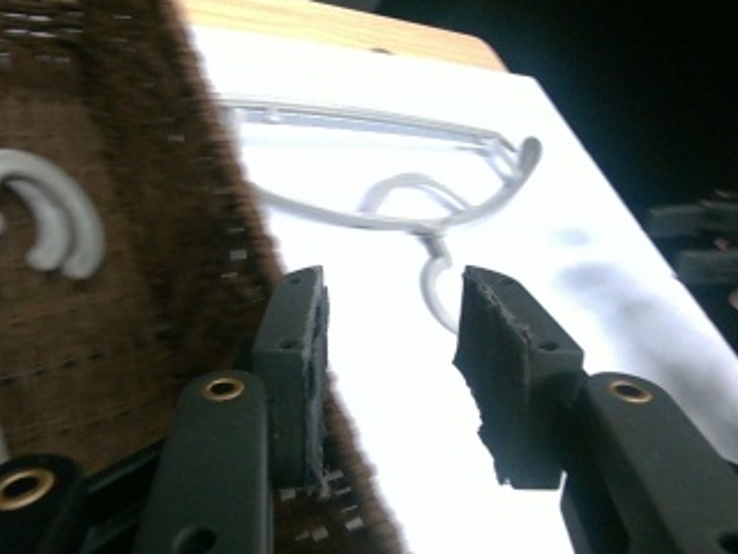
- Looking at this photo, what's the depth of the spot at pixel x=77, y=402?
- 20.6cm.
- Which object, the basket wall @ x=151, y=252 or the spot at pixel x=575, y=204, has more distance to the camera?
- The spot at pixel x=575, y=204 sits farther back.
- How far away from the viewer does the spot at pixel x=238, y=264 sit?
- Looks like 16.5cm.
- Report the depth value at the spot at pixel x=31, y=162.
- 22.9cm.
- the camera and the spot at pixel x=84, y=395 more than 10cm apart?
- Yes
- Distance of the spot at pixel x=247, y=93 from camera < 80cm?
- Yes
